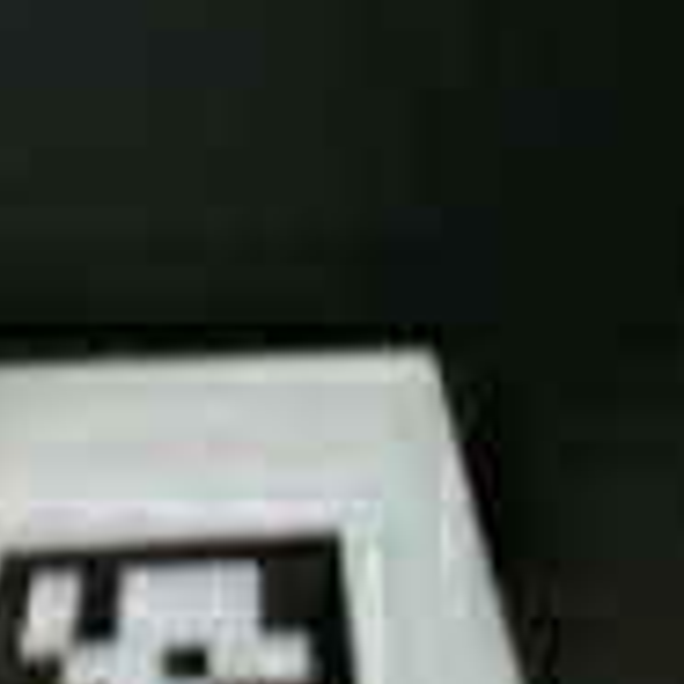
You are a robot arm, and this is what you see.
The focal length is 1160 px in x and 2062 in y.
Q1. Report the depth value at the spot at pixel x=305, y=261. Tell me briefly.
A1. The depth of the spot at pixel x=305, y=261 is 9.0 centimeters.

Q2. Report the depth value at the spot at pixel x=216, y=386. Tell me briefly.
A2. The depth of the spot at pixel x=216, y=386 is 8.6 centimeters.

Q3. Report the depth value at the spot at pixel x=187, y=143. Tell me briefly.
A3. The depth of the spot at pixel x=187, y=143 is 8.8 centimeters.

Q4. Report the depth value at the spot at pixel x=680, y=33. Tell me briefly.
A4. The depth of the spot at pixel x=680, y=33 is 8.9 centimeters.

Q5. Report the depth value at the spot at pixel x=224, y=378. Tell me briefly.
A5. The depth of the spot at pixel x=224, y=378 is 8.8 centimeters.

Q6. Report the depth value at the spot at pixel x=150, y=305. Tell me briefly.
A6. The depth of the spot at pixel x=150, y=305 is 8.9 centimeters.

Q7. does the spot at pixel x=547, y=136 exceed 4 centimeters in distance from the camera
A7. Yes

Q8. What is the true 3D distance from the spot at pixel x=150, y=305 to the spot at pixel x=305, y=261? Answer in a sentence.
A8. As the crow flies, the spot at pixel x=150, y=305 to the spot at pixel x=305, y=261 is 1.2 centimeters.

